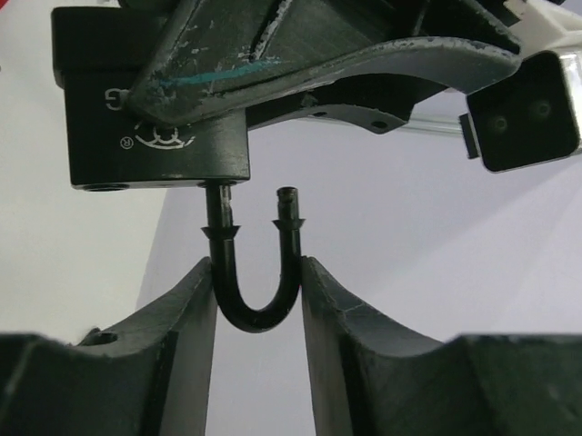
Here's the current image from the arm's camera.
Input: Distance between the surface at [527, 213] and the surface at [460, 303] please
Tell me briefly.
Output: Just about 24.4 cm.
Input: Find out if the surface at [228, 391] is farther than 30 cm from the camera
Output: yep
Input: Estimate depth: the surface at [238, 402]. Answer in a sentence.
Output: It's roughly 66.8 cm from the lens.
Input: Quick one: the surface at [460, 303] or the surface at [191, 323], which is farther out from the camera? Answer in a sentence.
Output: That's the surface at [460, 303].
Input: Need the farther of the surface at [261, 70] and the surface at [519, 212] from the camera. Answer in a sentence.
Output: The surface at [519, 212] is the more distant one.
